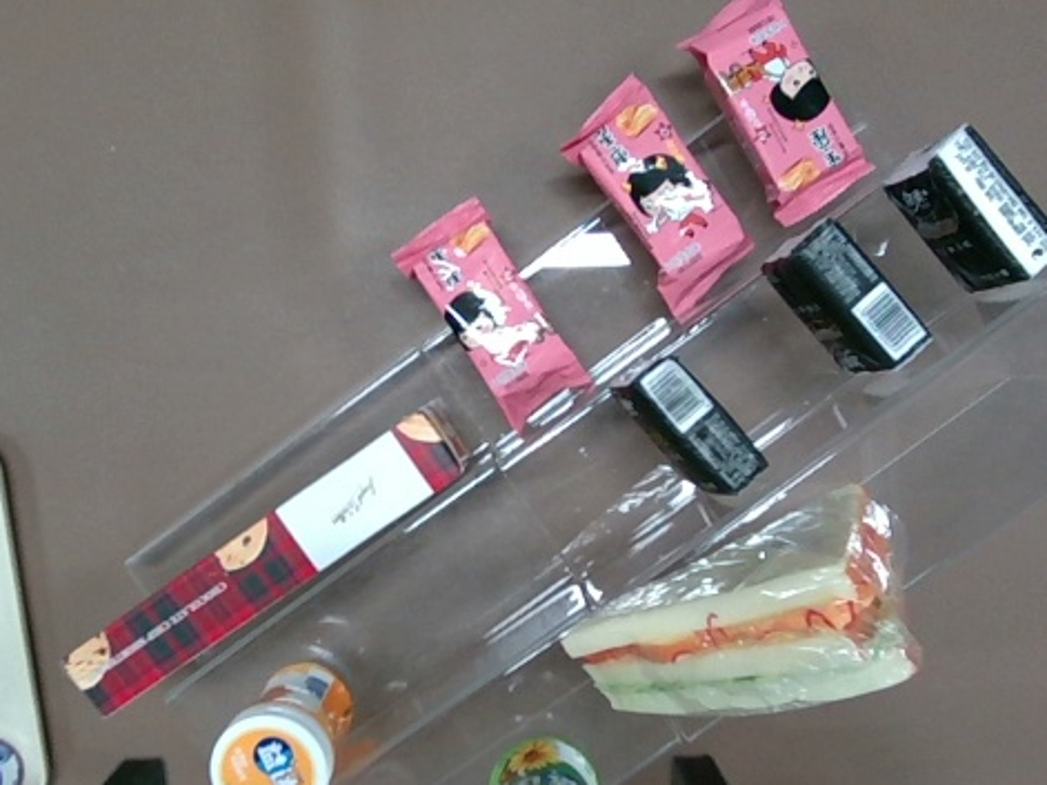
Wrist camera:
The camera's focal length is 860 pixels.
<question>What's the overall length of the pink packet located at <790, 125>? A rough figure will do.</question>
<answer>12 cm</answer>
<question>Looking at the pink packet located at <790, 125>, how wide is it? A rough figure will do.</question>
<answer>5 cm</answer>
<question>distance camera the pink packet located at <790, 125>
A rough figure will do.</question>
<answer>46 cm</answer>
